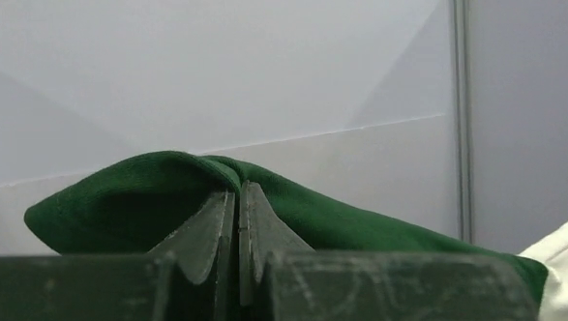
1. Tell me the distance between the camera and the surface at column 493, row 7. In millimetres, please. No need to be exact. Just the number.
1041
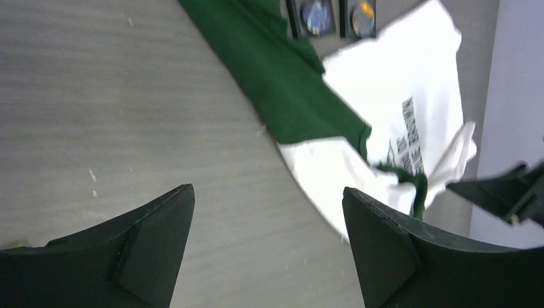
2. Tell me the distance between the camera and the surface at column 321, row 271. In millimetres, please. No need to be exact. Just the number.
440
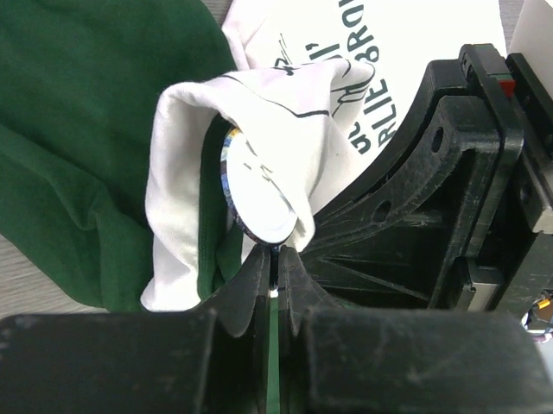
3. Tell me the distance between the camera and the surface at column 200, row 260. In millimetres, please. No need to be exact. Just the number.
185
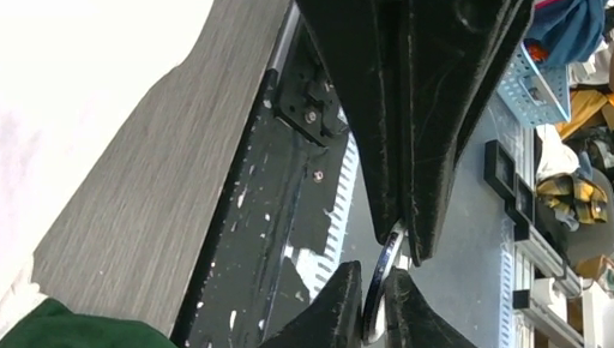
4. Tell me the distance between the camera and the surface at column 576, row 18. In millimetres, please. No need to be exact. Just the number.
867
